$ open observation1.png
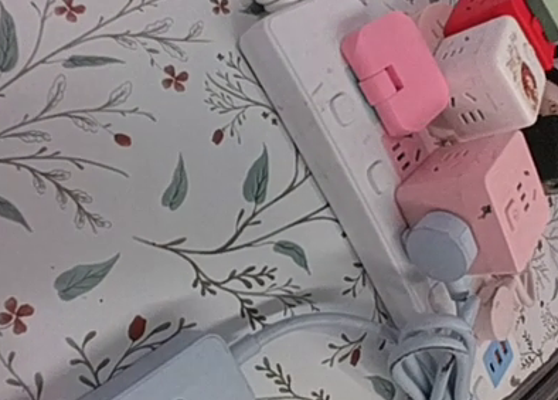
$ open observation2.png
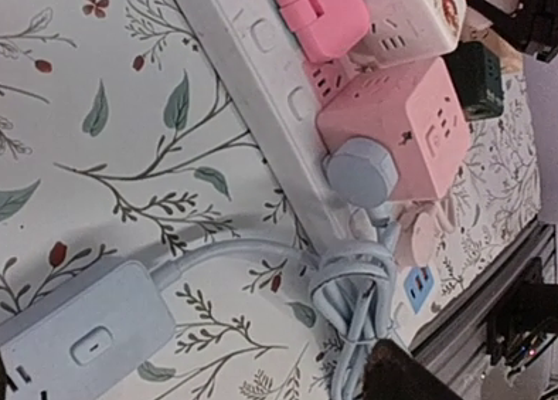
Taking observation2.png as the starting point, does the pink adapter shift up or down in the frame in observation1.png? Down.
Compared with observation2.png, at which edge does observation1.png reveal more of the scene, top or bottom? Top.
